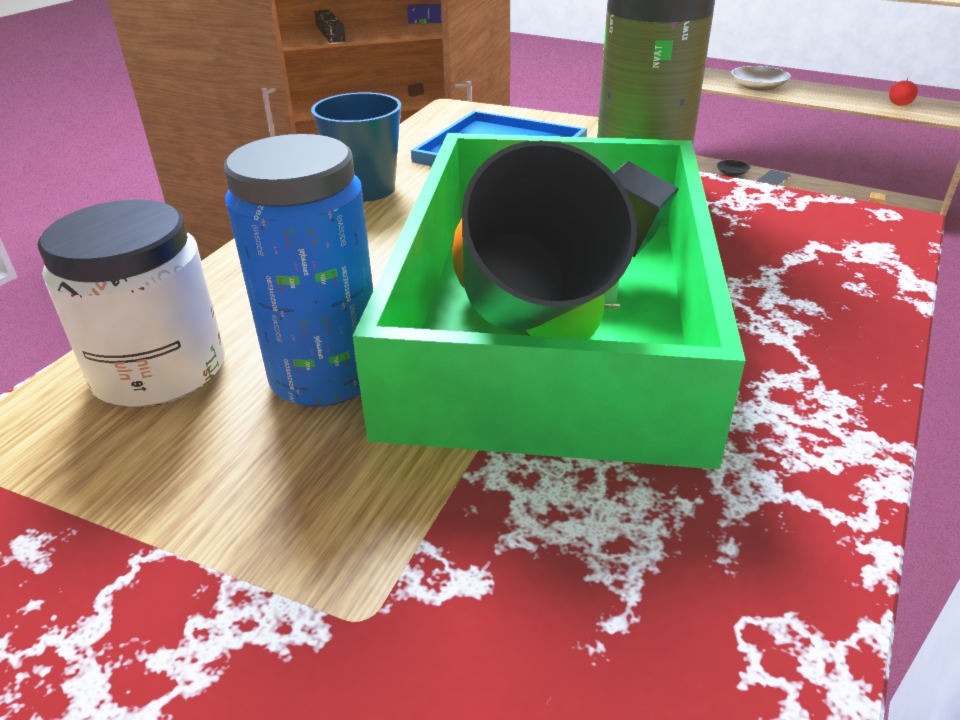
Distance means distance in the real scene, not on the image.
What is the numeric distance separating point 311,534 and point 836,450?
294 millimetres

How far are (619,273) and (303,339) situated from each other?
18.1 centimetres

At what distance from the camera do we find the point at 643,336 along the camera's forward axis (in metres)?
0.52

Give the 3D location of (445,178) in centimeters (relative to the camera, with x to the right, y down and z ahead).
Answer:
(-2.7, -14.0, 58.5)

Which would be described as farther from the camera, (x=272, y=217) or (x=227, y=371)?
(x=227, y=371)

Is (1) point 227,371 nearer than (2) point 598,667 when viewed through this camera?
No

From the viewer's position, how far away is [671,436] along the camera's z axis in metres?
0.41

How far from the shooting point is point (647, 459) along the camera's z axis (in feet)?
1.39

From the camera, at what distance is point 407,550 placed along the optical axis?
0.38 m

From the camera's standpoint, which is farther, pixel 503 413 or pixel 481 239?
pixel 481 239

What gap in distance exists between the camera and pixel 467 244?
374 mm

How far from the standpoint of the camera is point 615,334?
522 mm

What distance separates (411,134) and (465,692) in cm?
66.2

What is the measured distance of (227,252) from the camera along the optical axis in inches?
24.95

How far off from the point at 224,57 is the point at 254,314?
4.557ft

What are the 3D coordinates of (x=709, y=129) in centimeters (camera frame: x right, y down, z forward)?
(84.1, -84.5, 278.6)

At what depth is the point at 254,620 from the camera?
34.9 cm
